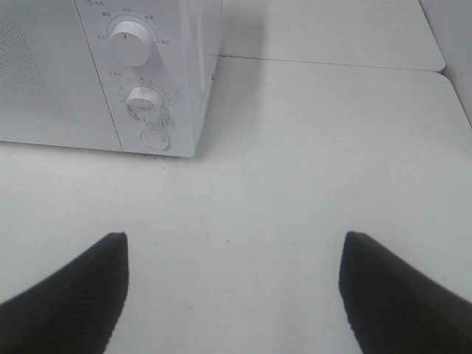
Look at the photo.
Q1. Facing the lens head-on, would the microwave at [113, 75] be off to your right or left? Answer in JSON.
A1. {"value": "right"}

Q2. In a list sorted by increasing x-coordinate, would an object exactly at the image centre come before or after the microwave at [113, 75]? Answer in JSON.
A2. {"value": "after"}

